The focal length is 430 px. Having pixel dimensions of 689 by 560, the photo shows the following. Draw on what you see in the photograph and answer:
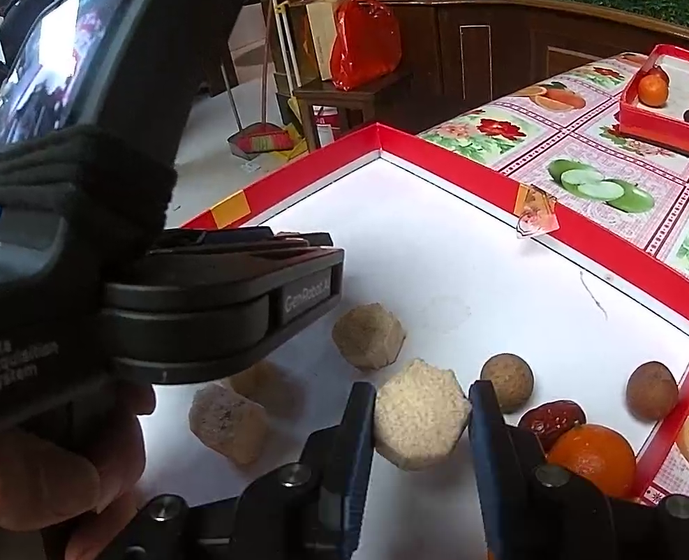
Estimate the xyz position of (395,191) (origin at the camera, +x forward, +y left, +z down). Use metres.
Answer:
(0.281, -0.033, -0.059)

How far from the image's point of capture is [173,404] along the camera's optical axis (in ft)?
0.63

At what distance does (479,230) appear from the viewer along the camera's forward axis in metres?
0.24

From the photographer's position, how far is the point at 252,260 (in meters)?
0.10

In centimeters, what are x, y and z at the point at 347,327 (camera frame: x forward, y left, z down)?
(18.4, -0.1, 2.0)

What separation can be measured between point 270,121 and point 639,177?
2.25 m

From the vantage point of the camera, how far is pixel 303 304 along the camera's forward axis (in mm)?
110

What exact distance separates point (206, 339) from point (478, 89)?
1.49 metres

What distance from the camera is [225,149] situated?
2.35 metres

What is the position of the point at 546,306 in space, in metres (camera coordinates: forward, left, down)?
(0.194, -0.098, 0.013)

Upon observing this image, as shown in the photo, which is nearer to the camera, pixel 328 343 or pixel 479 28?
pixel 328 343

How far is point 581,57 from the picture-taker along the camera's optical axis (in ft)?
3.35

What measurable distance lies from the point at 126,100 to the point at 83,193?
0.02 metres

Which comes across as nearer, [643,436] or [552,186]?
[643,436]

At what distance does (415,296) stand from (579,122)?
0.26 meters

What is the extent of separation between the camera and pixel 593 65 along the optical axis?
43.2cm

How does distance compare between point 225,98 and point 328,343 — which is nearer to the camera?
point 328,343

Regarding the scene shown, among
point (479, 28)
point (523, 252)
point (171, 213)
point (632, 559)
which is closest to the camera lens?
point (632, 559)

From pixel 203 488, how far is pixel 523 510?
0.463 feet

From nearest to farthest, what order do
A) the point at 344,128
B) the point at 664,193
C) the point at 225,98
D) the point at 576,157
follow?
the point at 664,193 → the point at 576,157 → the point at 344,128 → the point at 225,98

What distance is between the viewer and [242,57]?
12.583 ft

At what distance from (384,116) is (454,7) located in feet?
1.42

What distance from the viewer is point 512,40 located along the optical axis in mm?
1147
